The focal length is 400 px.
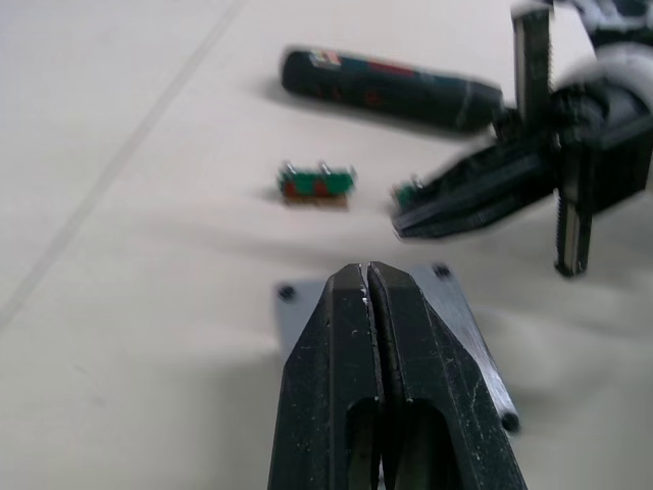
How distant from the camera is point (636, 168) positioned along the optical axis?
156 millimetres

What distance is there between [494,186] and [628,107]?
6.0 centimetres

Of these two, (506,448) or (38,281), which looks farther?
(38,281)

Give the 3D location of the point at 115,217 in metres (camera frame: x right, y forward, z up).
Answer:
(-0.123, 0.234, 0.015)

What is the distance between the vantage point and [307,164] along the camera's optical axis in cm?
28.0

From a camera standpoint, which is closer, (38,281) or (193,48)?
(38,281)

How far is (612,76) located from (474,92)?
0.131 meters

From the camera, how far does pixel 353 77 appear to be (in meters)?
0.301

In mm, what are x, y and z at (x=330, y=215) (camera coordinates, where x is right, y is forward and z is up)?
(2, 252, 17)

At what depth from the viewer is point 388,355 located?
0.064 metres

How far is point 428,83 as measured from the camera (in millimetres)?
295

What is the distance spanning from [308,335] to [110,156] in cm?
25.0

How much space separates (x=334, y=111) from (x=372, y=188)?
90mm

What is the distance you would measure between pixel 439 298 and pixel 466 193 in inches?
1.77

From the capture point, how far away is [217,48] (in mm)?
366

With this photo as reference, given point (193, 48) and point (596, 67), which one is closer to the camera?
point (596, 67)

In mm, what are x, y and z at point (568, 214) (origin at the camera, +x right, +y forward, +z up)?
(103, 169, 12)

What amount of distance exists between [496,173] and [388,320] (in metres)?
0.119

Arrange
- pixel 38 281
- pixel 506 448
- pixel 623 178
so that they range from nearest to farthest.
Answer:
pixel 506 448 → pixel 623 178 → pixel 38 281

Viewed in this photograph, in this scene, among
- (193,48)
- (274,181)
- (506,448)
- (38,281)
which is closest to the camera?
(506,448)

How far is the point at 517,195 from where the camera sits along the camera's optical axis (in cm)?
17.0

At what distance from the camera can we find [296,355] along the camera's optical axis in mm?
67

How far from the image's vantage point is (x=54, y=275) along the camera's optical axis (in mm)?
207
